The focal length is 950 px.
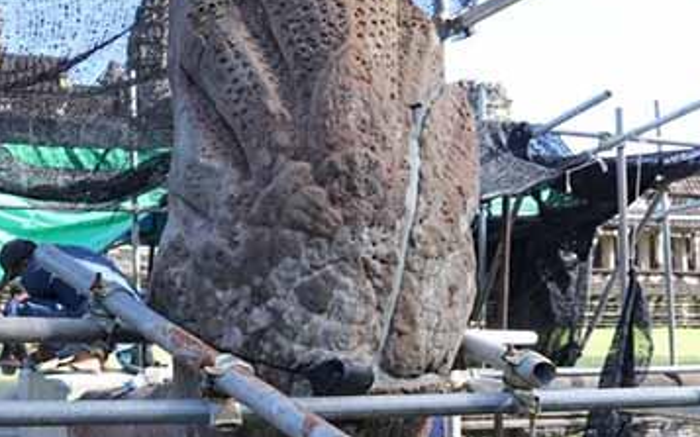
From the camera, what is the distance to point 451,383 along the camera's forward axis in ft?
6.84

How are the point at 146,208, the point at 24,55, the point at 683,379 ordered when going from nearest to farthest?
the point at 24,55, the point at 146,208, the point at 683,379

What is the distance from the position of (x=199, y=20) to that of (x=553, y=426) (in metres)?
7.31

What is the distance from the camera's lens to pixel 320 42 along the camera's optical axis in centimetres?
196

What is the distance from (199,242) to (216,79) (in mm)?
344

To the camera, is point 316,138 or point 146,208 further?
point 146,208

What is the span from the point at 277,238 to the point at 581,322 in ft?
23.8

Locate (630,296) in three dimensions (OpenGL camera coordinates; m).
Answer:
(1.34, -0.39, -4.77)

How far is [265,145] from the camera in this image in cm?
191

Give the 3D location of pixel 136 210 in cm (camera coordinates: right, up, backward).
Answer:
(-121, 5, -527)

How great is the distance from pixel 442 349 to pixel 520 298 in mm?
7176

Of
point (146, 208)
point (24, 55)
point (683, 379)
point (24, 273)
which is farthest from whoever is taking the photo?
point (683, 379)

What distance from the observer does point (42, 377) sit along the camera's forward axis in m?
6.14

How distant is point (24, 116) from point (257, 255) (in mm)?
2362

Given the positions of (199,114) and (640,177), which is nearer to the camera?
(199,114)

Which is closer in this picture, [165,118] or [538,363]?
[538,363]

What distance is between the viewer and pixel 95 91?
379 centimetres

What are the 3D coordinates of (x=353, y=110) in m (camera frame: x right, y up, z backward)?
(0.00, 0.21, -1.91)

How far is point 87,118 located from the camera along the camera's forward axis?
154 inches

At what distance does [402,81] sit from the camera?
207cm

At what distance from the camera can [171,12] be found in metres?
2.20

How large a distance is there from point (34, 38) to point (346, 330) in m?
2.25

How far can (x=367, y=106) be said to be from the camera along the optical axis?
6.33 feet
